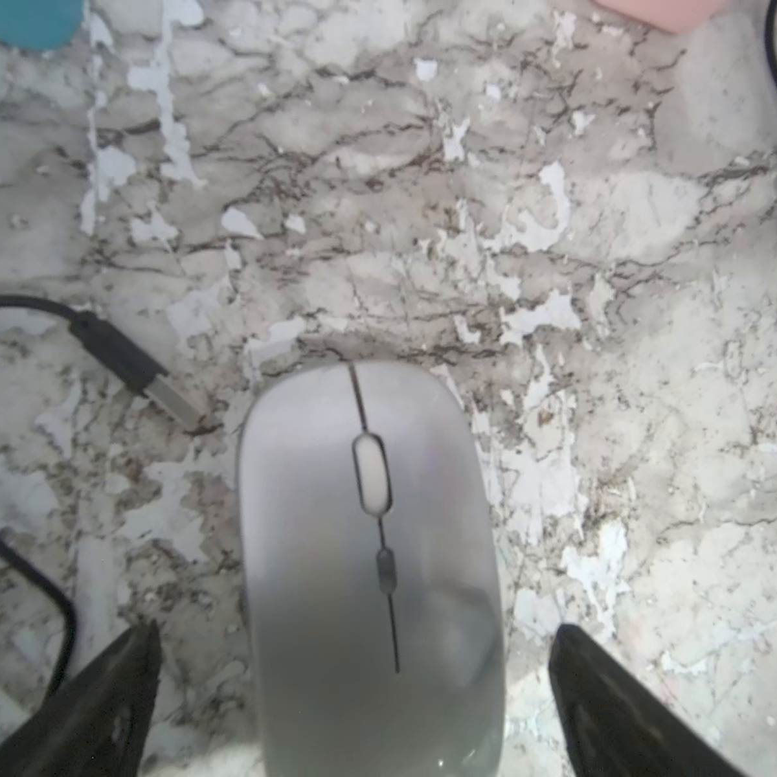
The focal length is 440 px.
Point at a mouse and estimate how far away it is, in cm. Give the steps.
Location: (367, 535)
Edge pixels: (245, 582), (496, 562)
Apparent size = sqrt((496 - 245)**2 + (582 - 562)**2) = 252 px
Real size ~ 5.7 cm
Distance from the camera = focal length * real size / apparent size = 440 * 5.7 / 252 = 10.0 cm
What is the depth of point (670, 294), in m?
0.139
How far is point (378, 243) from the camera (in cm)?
11.6
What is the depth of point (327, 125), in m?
0.113
